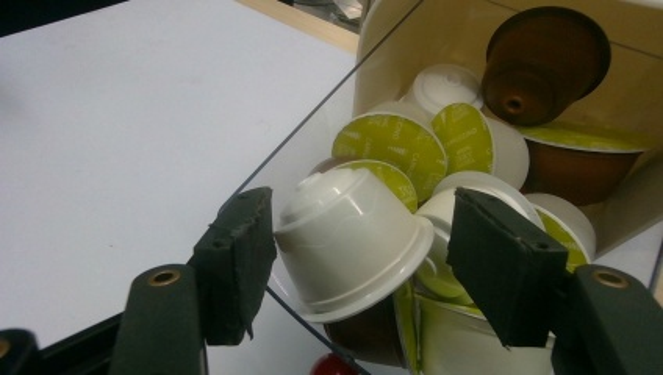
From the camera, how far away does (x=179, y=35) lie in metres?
0.452

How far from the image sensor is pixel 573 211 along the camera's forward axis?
13.2 centimetres

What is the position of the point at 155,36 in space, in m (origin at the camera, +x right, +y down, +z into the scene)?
(-0.231, -0.199, 0.445)

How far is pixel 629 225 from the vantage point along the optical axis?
0.415ft

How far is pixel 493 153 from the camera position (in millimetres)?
133

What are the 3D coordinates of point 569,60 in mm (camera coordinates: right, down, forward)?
(101, -54, 142)

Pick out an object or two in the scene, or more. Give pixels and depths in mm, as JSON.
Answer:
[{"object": "brown capsule", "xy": [541, 66], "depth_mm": 144}, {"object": "white capsule", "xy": [349, 235], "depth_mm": 81}]

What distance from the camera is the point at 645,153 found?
0.447 ft

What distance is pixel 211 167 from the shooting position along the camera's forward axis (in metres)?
0.312

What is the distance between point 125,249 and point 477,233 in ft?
0.846

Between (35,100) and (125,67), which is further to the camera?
(125,67)

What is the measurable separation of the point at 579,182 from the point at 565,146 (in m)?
0.018

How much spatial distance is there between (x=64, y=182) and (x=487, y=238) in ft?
1.100

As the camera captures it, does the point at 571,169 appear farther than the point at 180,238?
No

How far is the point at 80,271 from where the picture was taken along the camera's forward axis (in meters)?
0.240

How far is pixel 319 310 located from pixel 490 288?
40mm

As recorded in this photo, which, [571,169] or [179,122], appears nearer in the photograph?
[571,169]

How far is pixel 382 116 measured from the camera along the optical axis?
0.465ft
